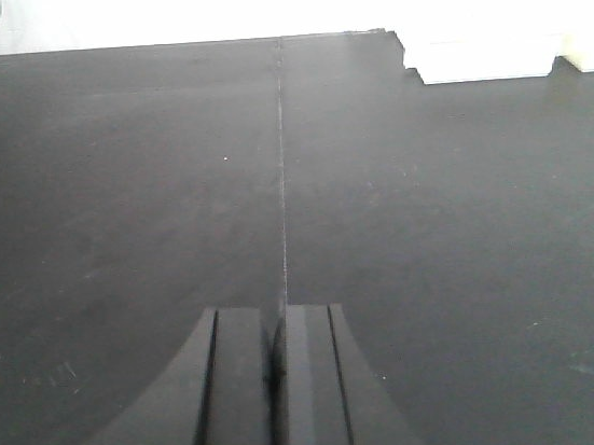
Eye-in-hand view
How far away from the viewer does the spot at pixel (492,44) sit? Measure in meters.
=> Roughly 0.544 m.
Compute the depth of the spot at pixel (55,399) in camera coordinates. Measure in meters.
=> Roughly 0.273 m.
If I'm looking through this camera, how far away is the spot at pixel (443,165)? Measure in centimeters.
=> Roughly 44.2 cm.
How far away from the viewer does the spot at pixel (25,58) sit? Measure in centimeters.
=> Roughly 72.2 cm.
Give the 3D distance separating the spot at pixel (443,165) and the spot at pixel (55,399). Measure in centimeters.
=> Roughly 32.8 cm.
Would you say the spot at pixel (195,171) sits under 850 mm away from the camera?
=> Yes.
